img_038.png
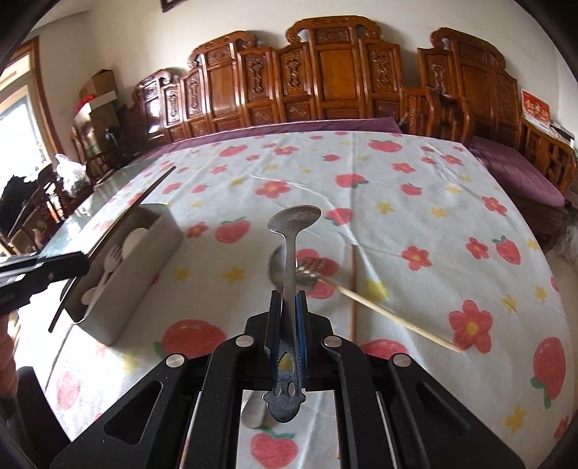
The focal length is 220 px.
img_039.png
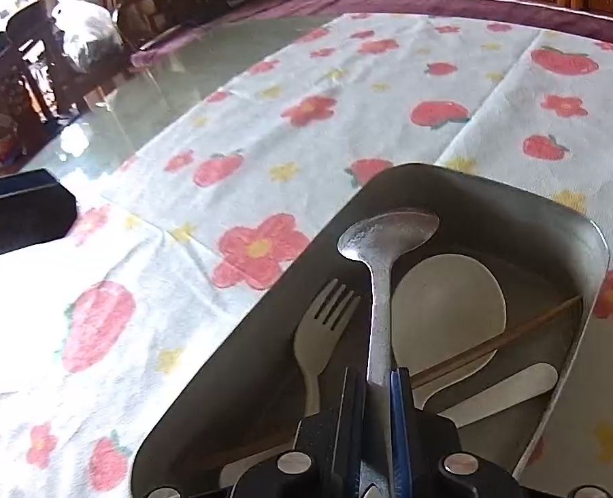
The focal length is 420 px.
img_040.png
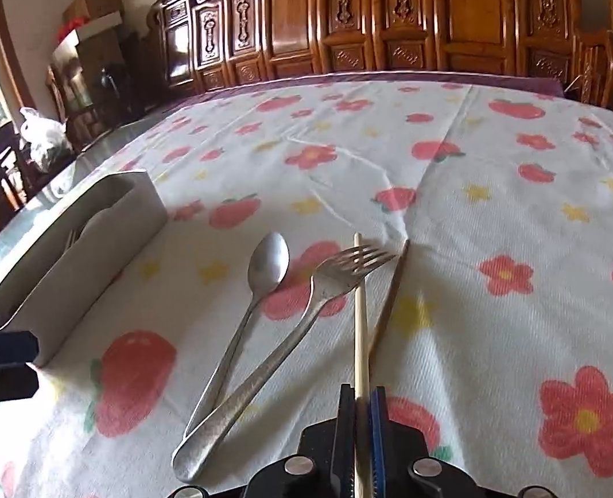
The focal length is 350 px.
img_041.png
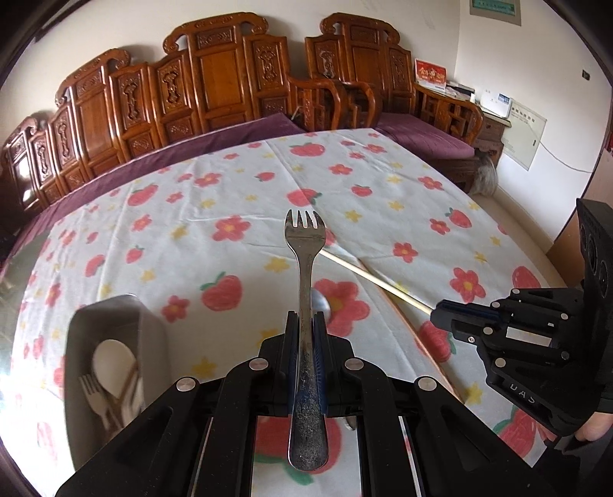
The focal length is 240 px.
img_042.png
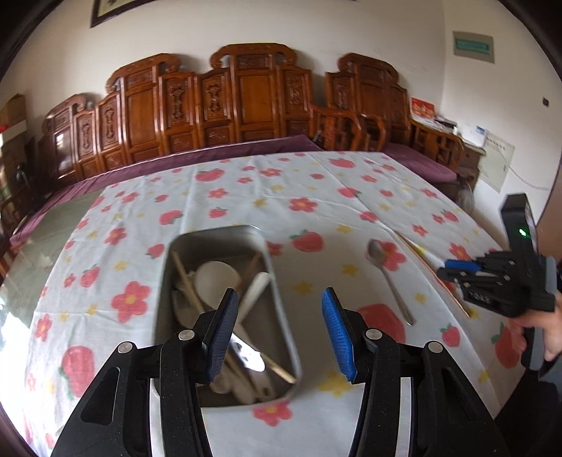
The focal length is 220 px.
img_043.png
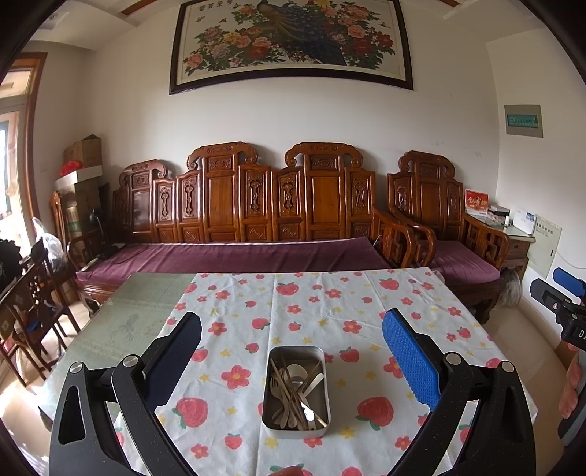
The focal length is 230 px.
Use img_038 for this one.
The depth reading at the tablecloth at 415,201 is 0.278 m.
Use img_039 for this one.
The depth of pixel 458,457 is 0.074 m.
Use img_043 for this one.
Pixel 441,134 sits 1.305 m from the camera.
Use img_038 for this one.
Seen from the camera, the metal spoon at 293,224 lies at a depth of 0.169 m.
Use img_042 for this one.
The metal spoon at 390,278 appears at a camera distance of 0.275 m.
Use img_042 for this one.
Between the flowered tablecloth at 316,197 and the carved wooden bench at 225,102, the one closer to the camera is the flowered tablecloth.
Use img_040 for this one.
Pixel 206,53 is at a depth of 1.506 m.
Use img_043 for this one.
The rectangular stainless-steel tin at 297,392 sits 0.397 m from the camera.
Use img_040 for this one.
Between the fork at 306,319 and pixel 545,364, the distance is 0.132 m.
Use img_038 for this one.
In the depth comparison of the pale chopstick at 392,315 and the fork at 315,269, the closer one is the pale chopstick.
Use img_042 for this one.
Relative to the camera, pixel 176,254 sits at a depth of 0.247 m.
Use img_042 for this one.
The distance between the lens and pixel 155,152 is 1.063 m.
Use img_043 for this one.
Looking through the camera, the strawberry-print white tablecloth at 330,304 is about 0.700 m away.
